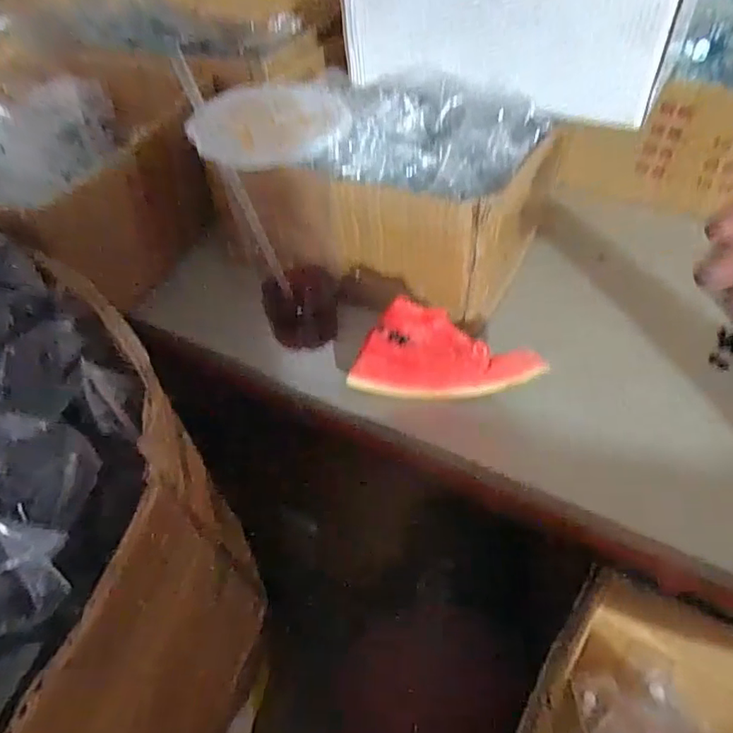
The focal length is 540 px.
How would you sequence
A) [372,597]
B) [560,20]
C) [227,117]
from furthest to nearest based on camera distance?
[372,597], [560,20], [227,117]

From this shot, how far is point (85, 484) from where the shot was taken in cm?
25.7

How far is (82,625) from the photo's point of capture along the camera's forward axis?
206mm

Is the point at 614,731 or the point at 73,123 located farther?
the point at 73,123

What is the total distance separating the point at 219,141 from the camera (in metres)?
0.30

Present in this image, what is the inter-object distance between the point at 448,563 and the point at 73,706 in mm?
338

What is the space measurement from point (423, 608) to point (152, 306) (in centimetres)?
35.6

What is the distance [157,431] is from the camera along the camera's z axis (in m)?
0.27

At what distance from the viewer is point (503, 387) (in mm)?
377

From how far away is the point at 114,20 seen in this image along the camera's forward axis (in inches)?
24.46

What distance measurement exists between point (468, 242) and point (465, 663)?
347 millimetres

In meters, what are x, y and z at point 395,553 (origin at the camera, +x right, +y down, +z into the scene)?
(0.027, 0.172, 0.491)

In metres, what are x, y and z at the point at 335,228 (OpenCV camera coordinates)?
(-0.023, -0.104, 0.401)

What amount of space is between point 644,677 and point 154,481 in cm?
41.9

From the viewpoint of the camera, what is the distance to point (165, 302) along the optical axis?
0.48 meters

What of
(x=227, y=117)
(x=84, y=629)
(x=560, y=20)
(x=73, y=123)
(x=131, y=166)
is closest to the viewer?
(x=84, y=629)

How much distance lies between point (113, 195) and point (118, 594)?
31.0cm

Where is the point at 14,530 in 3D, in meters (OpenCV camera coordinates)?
(-0.154, 0.072, 0.234)

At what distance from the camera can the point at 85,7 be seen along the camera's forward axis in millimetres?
627

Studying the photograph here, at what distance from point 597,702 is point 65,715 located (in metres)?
0.39

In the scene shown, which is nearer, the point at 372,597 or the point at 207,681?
the point at 207,681

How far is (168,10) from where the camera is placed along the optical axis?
655 mm
